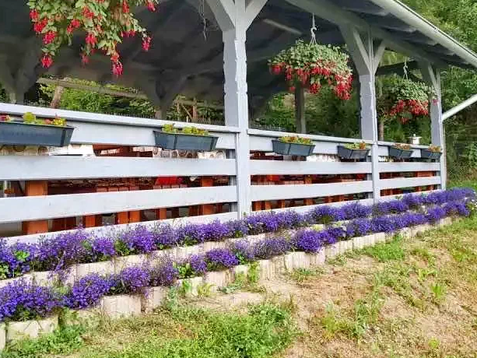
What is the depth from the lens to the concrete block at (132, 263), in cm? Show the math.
Edge pixels: (114, 265), (145, 256)
Physical span across the view ≈ 21.3 cm
Span in pixels = √((145 − 114)² + (265 − 256)²) = 32 px
Focal length ≈ 440 px
Distance from the camera = focal length × physical span ÷ span in pixels = 440 × 21.3 ÷ 32 = 292.9 cm
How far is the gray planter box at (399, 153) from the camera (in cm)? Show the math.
Edge pixels: (388, 150), (413, 152)
Physical span across the view ≈ 34.9 cm
Span in pixels = √((413 − 388)² + (152 − 150)²) = 25 px
Distance from the camera = focal length × physical span ÷ span in pixels = 440 × 34.9 ÷ 25 = 614.2 cm
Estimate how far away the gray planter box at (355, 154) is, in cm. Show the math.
Edge pixels: (336, 151), (367, 156)
Physical span across the view ≈ 36.5 cm
Span in pixels = √((367 − 336)² + (156 − 151)²) = 31 px
Distance from the camera = focal length × physical span ÷ span in pixels = 440 × 36.5 ÷ 31 = 518.1 cm
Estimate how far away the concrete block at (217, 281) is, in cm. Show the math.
Edge pixels: (204, 281), (230, 281)
Physical span across the view ≈ 18.5 cm
Span in pixels = 230 − 204 = 26 px
Distance from the camera = focal length × physical span ÷ span in pixels = 440 × 18.5 ÷ 26 = 313.1 cm
